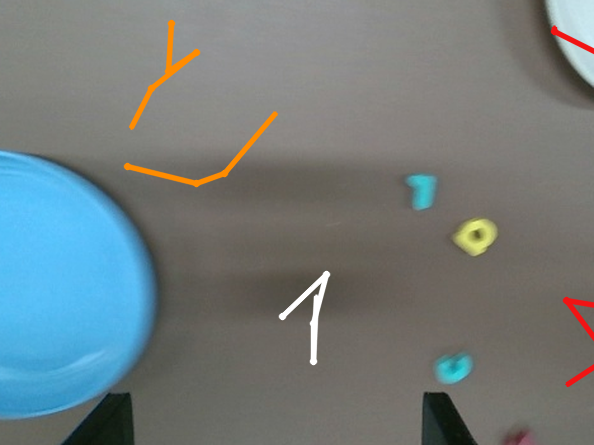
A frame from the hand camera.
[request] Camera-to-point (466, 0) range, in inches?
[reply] 13.3 inches
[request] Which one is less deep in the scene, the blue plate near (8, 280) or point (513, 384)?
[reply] the blue plate near (8, 280)
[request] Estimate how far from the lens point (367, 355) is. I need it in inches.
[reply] 16.1 inches
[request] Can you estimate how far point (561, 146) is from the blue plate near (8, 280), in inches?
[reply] 16.7 inches
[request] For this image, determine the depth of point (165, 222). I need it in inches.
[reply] 14.4 inches
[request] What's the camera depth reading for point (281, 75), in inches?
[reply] 13.5 inches
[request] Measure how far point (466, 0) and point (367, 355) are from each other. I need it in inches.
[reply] 11.1 inches
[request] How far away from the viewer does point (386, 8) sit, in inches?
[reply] 13.2 inches
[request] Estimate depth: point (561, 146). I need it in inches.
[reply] 14.6 inches
